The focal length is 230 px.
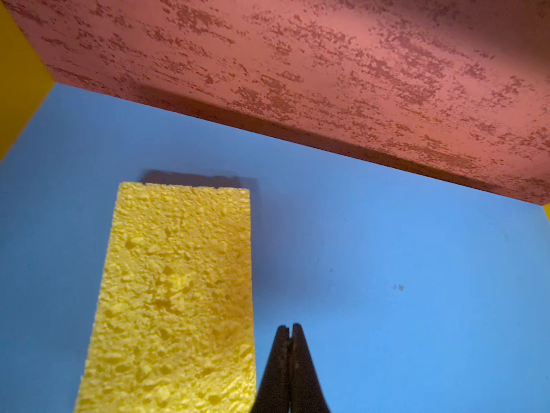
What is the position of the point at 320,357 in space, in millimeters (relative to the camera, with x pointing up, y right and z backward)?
(-85, 28, -139)

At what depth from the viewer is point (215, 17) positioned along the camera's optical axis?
20.1 centimetres

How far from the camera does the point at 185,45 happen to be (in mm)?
229

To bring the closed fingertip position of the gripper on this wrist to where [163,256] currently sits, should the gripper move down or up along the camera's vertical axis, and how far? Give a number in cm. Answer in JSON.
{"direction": "up", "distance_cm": 2.5}

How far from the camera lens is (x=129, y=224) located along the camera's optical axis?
0.435 feet

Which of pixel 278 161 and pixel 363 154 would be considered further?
pixel 363 154

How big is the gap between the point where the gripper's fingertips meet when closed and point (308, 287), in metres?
0.061

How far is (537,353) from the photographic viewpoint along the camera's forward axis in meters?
0.177

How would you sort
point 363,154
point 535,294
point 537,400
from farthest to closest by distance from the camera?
point 363,154 → point 535,294 → point 537,400

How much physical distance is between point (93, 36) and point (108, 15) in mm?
37

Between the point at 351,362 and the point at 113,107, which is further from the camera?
the point at 113,107

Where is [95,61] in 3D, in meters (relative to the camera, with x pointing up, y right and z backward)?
(0.150, -0.196, -0.267)

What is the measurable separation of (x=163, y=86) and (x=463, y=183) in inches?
16.40

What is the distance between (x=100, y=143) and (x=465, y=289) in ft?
0.979

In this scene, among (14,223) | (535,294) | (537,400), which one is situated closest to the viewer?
(14,223)

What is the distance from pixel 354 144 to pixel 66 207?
11.06 inches

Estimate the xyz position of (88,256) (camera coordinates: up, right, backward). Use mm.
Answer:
(-26, -104, -138)

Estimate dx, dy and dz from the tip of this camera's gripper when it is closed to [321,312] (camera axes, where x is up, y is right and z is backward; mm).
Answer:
(-15, 24, -55)

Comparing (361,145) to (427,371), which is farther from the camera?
(361,145)

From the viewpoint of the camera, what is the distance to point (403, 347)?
154mm

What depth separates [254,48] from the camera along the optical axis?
0.216 metres

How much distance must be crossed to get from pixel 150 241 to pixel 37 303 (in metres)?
0.058

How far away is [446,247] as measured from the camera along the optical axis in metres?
0.198

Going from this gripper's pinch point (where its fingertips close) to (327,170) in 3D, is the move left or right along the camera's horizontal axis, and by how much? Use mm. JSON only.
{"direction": "right", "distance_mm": 40}

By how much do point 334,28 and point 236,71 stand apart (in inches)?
4.06

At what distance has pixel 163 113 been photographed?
186 mm

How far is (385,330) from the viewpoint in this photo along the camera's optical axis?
155mm
